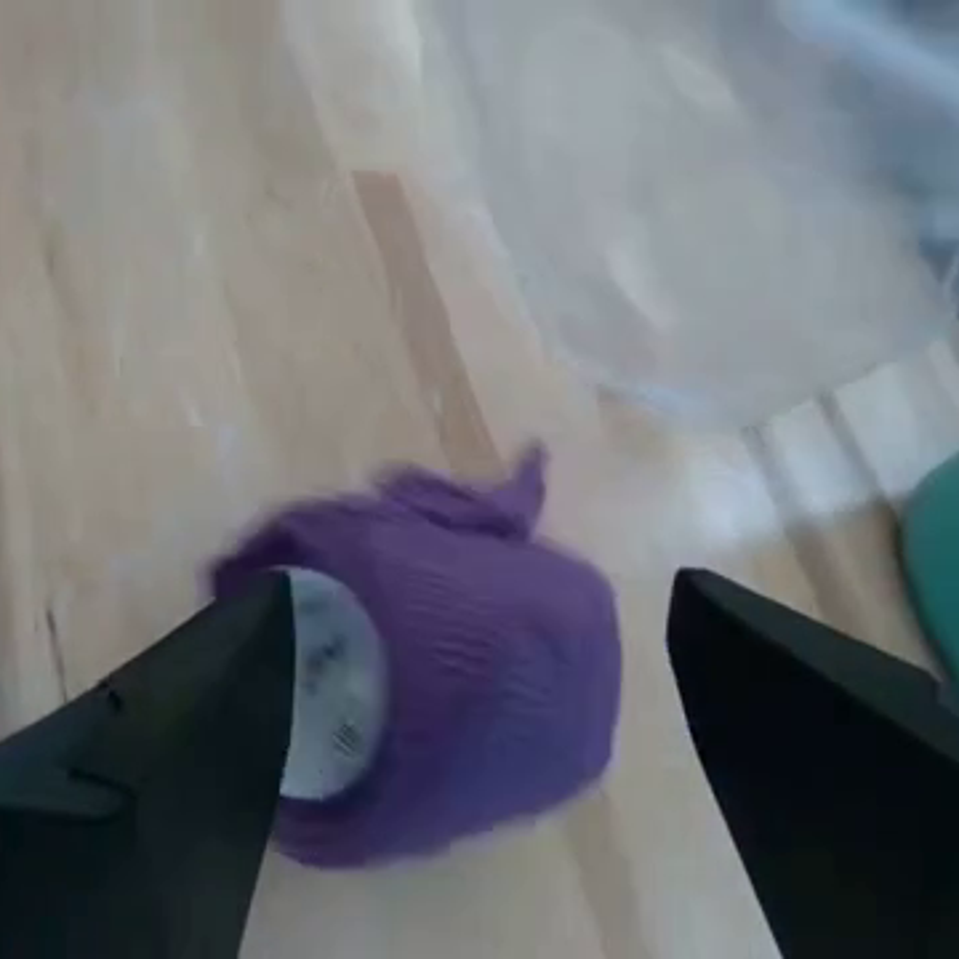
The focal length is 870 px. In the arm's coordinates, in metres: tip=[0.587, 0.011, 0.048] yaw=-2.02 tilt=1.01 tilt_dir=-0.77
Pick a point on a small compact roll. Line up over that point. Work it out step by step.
Small compact roll: at (448, 685)
Going straight down, the gripper lands at: (475, 635)
Error right in the picture ≈ -0.002 m
Error up in the picture ≈ -0.007 m
Picture right, in the arm's axes = (cos(yaw), sin(yaw)) = (cos(-2.02), sin(-2.02)) = (-0.434, -0.901)
Picture up, in the arm's axes = (-sin(yaw), cos(yaw)) = (0.901, -0.434)
Move = error right × picture right + error up × picture up = -0.002 × (-0.434, -0.901) + (-0.007) × (0.901, -0.434) = (-0.005, 0.005) m
Target = tip + move = (0.587, 0.011) + (-0.005, 0.005) = (0.582, 0.016) m
Length of the move = √((-0.005)² + 0.005²) = 0.007 m
Lined up before the move (within 0.02 m)? 0.007 < 0.02, so yes
